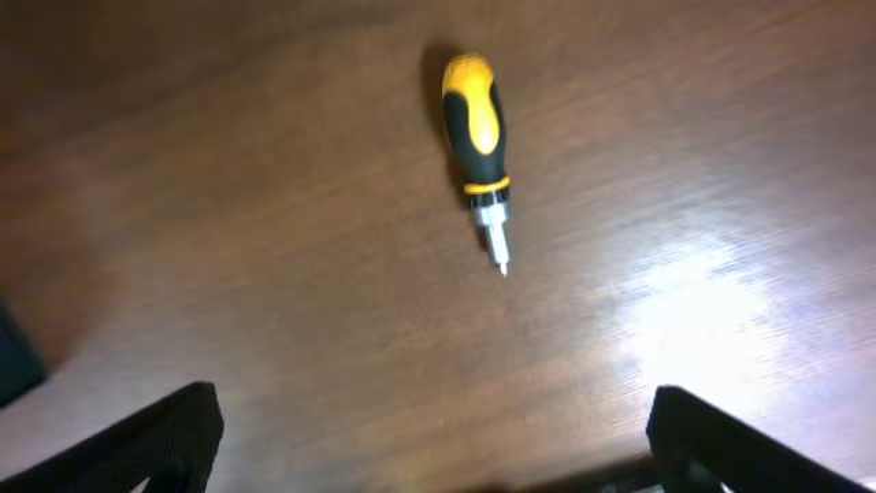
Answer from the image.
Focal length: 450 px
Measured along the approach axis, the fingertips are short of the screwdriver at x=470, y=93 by 15 cm.
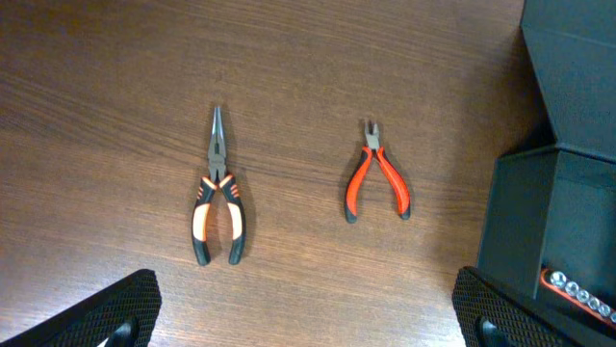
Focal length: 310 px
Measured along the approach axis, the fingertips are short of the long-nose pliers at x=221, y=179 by 22 cm.
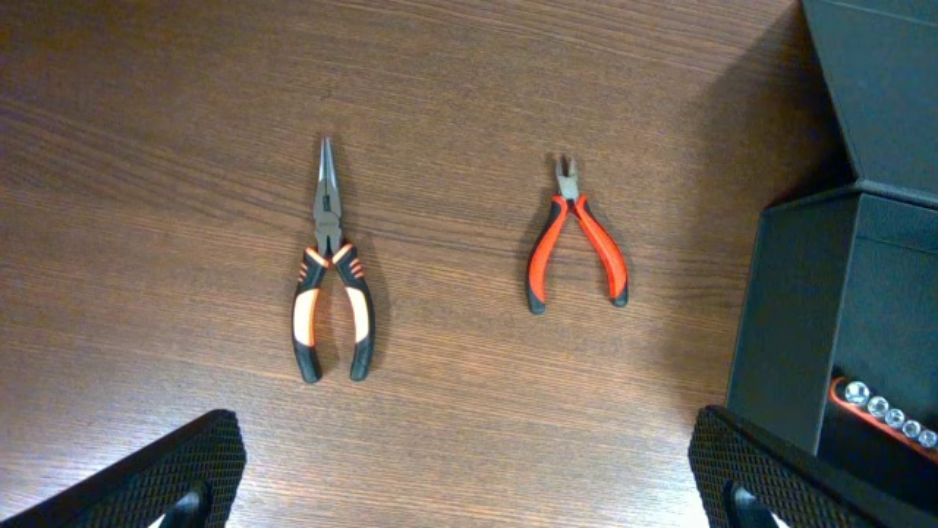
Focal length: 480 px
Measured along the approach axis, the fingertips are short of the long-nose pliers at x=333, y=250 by 22 cm.
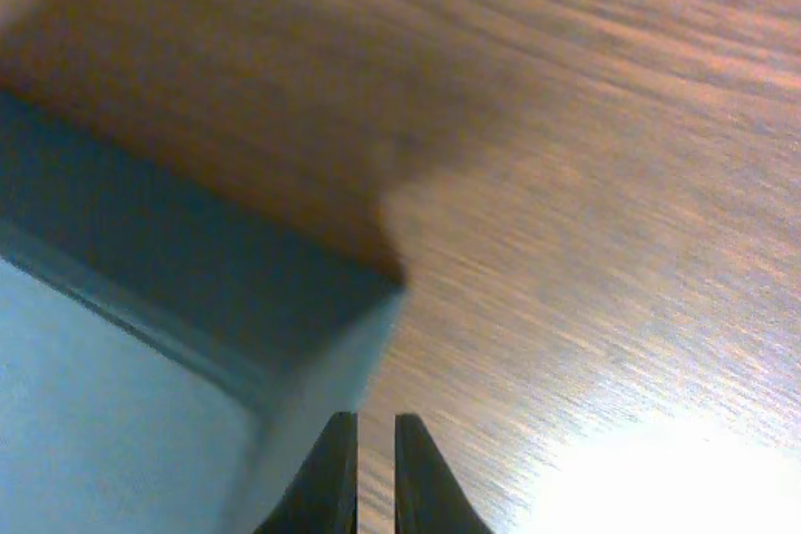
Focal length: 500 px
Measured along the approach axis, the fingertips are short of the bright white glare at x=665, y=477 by 3 cm.
